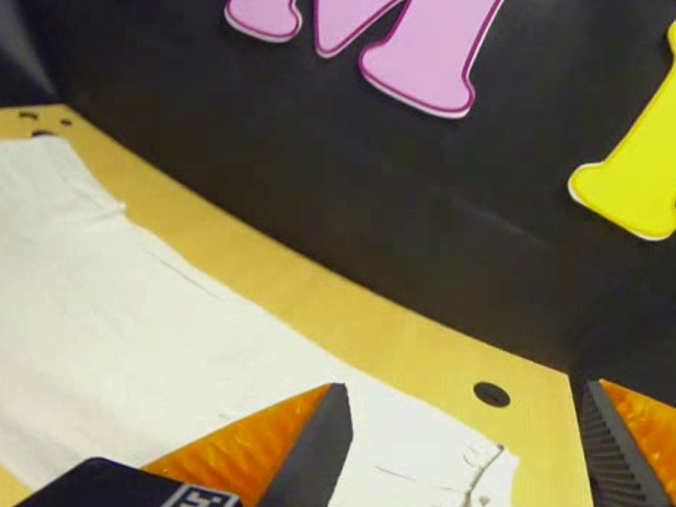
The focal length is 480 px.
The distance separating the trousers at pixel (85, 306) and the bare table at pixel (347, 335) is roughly 31 centimeters.
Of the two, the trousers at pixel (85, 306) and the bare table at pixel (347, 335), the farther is the bare table.
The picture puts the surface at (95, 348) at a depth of 37 centimeters.
